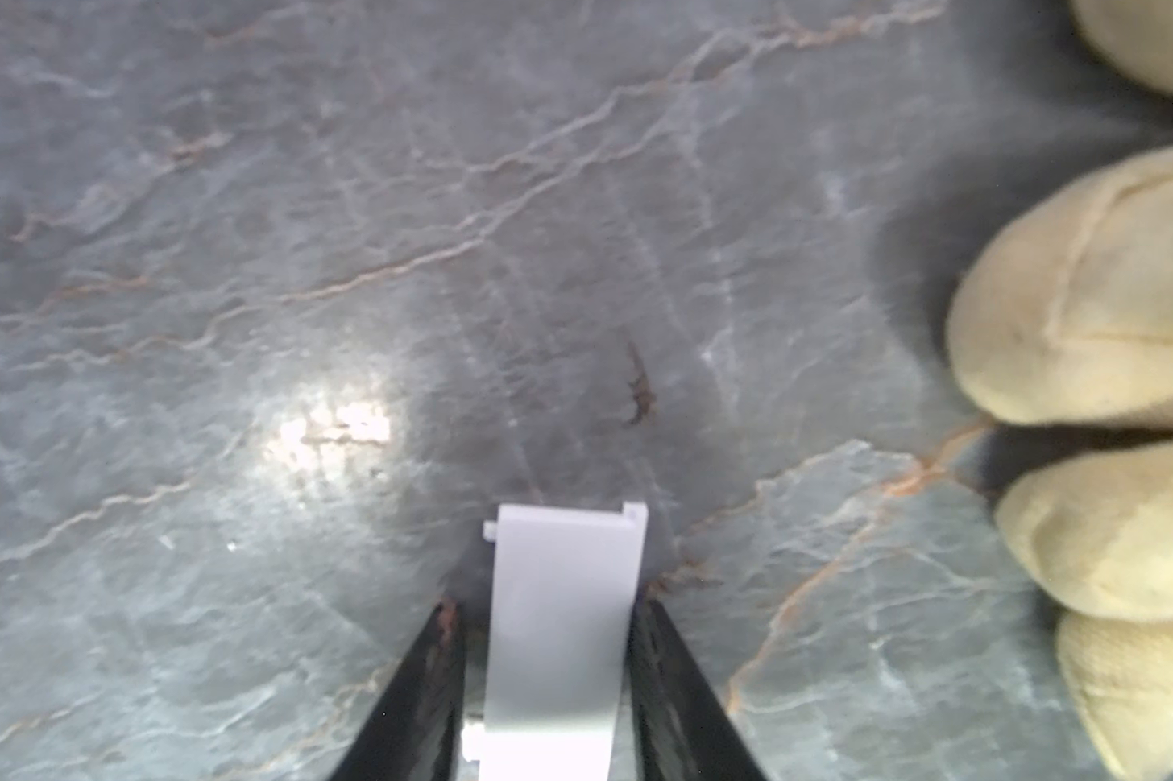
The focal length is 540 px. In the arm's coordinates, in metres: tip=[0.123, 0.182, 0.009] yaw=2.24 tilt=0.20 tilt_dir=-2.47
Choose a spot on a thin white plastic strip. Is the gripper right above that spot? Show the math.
Thin white plastic strip: pixel (561, 637)
Going straight down, the gripper lands at: (546, 638)
Error right in the image ≈ 0.003 m
Error up in the image ≈ 0.000 m
Image right, in the arm's axes = (cos(yaw), sin(yaw)) = (cos(2.24), sin(2.24)) = (-0.620, 0.784)
Image up, in the arm's axes = (-sin(yaw), cos(yaw)) = (-0.784, -0.620)
Move = error right * image right + error up * image up = 0.003 * (-0.620, 0.784) + 0.000 * (-0.784, -0.620) = (-0.002, 0.002) m
Target = tip + move = (0.123, 0.182) + (-0.002, 0.002) = (0.121, 0.184) m
Length of the move = sqrt((-0.002)^2 + 0.002^2) = 0.003 m
Lined up (within 0.02 m)? 0.003 < 0.02, so yes
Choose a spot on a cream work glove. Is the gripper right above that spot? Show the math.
Cream work glove: pixel (1145, 329)
Going straight down, the gripper lands at: (546, 638)
Error right in the image ≈ 0.074 m
Error up in the image ≈ 0.056 m
Image right, in the arm's axes = (cos(yaw), sin(yaw)) = (cos(2.24), sin(2.24)) = (-0.620, 0.784)
Image up, in the arm's axes = (-sin(yaw), cos(yaw)) = (-0.784, -0.620)
Move = error right * image right + error up * image up = 0.074 * (-0.620, 0.784) + 0.056 * (-0.784, -0.620) = (-0.090, 0.023) m
Target = tip + move = (0.123, 0.182) + (-0.090, 0.023) = (0.033, 0.205) m
Length of the move = sqrt((-0.090)^2 + 0.023^2) = 0.093 m
Lined up (within 0.02 m)? 0.093 >= 0.02, so no
